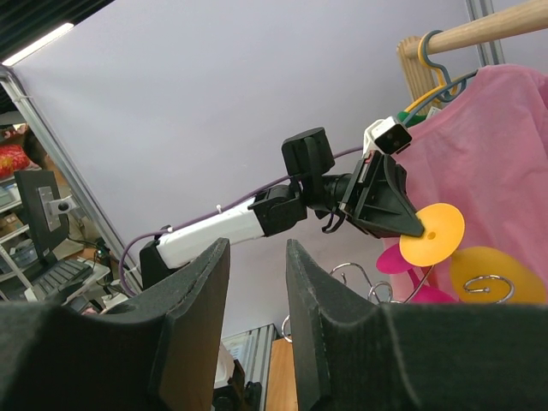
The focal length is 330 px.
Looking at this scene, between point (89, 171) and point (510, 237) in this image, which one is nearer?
point (510, 237)

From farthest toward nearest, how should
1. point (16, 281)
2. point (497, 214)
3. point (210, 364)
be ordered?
1. point (16, 281)
2. point (497, 214)
3. point (210, 364)

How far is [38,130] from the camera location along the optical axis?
0.829m

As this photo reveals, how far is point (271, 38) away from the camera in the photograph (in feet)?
2.388

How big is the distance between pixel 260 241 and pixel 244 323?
0.282m

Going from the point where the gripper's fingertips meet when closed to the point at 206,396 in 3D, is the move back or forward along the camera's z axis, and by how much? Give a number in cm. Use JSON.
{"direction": "back", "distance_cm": 4.9}

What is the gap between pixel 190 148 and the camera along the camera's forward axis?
0.831 metres

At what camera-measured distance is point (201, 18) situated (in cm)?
72.6

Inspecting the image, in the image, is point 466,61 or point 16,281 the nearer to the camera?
point 466,61

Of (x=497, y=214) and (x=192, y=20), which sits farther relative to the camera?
(x=192, y=20)

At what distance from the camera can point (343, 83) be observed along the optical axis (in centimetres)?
74.8

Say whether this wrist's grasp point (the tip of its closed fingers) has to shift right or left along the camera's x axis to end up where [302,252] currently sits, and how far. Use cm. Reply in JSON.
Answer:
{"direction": "right", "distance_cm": 1.8}

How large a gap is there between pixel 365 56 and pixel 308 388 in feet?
2.536

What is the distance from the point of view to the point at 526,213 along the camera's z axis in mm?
644

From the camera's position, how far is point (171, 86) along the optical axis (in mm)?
782

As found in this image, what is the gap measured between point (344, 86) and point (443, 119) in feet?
0.889

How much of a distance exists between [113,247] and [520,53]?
42.03 inches

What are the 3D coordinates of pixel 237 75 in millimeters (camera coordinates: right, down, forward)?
(-78, -292, 761)

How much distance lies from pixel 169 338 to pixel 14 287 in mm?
4386

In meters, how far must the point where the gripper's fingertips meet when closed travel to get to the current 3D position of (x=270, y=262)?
0.792

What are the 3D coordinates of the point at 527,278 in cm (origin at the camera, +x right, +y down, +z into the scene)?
(28.2, 8.3, 36.2)

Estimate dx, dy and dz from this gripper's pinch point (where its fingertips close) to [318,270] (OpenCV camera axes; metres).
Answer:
(0.021, 0.001, -0.044)

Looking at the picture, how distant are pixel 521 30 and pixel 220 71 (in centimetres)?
58.4

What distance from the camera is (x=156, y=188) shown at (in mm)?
876

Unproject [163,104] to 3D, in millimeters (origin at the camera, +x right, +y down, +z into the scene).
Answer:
(-261, -237, 798)

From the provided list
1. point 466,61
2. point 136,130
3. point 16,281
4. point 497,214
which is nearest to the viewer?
point 497,214

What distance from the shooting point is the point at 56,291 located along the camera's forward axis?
0.869 m
